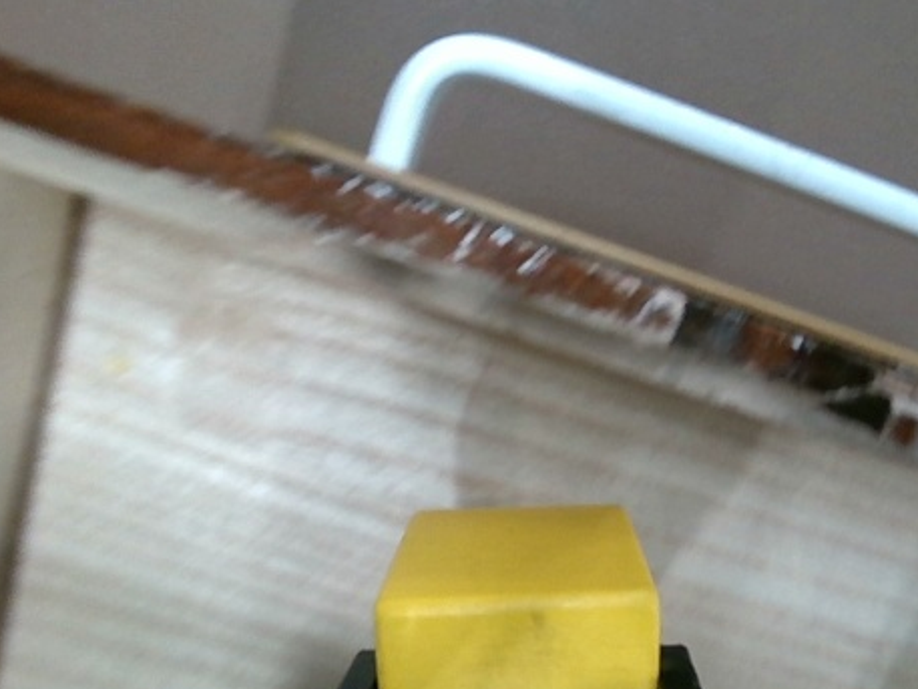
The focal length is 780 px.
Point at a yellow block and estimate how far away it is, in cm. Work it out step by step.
Position in the image: (513, 669)
Endpoints: (378, 681), (659, 666)
Size in the image = √((659 - 378)² + (681 - 666)²) = 281 px
Physical size ≈ 4.9 cm
Distance from the camera = focal length · physical size / size in the image = 780 · 4.9 / 281 = 13.6 cm
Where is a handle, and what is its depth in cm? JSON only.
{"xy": [772, 147], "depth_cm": 15.1}
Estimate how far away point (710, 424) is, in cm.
19.9
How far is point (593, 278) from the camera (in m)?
0.123
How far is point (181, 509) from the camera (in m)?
0.198
